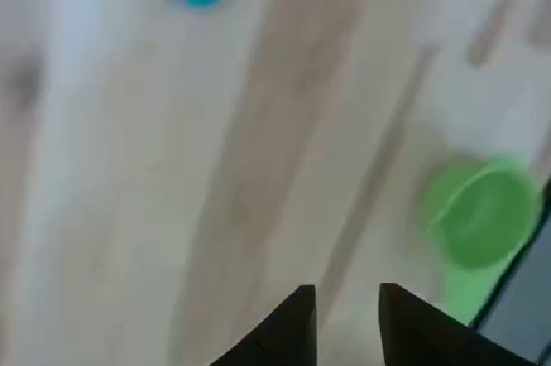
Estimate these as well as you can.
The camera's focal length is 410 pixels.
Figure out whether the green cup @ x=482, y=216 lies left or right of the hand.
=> Right.
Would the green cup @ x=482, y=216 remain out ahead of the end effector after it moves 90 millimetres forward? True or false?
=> True.
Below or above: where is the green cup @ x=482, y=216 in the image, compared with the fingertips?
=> Above.
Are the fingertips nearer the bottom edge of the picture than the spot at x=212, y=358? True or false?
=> False.
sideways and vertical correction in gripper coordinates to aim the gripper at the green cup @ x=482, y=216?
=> Right 111 millimetres; down 33 millimetres.
